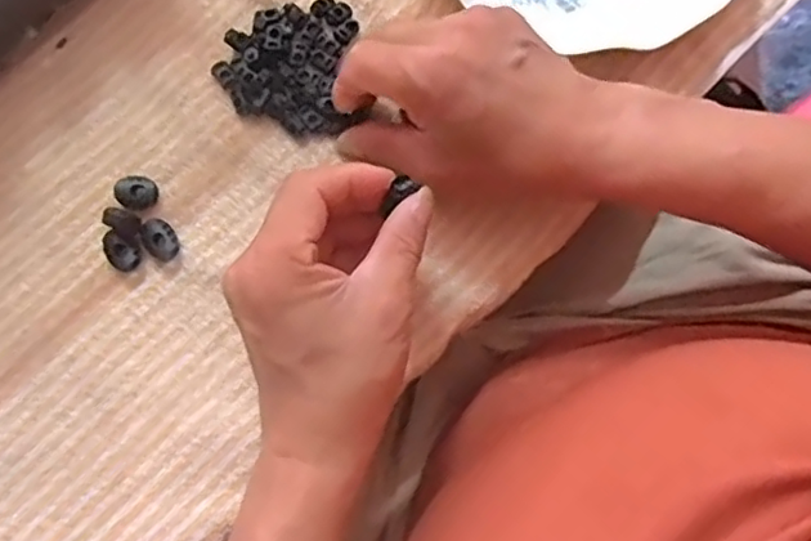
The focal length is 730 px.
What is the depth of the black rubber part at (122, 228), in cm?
38.4
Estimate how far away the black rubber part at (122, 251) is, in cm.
38.4
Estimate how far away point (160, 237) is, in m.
0.379
